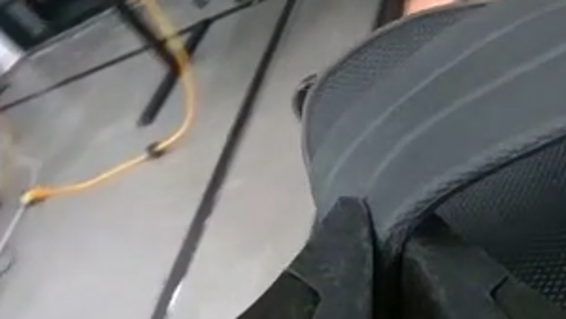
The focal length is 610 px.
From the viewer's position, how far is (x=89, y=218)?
2.673 m

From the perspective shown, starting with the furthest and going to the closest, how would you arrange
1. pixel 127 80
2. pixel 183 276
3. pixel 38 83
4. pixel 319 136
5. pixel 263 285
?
pixel 38 83 → pixel 127 80 → pixel 183 276 → pixel 263 285 → pixel 319 136

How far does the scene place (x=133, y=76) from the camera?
3.464m

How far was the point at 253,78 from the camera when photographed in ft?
8.627

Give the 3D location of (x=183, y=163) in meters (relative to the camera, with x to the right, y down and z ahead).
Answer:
(-0.396, 0.012, 2.515)

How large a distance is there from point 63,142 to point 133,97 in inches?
19.14

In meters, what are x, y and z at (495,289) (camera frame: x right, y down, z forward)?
(0.024, 0.015, 0.069)

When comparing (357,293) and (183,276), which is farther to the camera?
(183,276)

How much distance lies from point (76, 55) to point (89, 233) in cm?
216.1

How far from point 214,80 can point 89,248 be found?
0.909m

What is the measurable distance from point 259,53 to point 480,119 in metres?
2.689

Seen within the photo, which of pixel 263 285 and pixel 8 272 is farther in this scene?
pixel 8 272

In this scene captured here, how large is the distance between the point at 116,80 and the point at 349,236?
365.4 centimetres

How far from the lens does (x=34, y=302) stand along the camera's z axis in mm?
2459

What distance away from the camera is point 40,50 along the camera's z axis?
5.010m

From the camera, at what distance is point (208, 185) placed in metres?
2.285

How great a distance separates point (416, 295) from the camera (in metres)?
0.078

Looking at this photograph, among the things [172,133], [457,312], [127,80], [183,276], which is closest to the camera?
[457,312]

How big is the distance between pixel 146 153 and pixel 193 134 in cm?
27.3

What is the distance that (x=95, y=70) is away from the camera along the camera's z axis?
3.915 metres

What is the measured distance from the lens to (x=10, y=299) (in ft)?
8.528

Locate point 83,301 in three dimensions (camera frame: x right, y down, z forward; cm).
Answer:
(-70.8, 50.3, 227.6)

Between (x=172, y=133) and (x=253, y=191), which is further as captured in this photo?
(x=172, y=133)
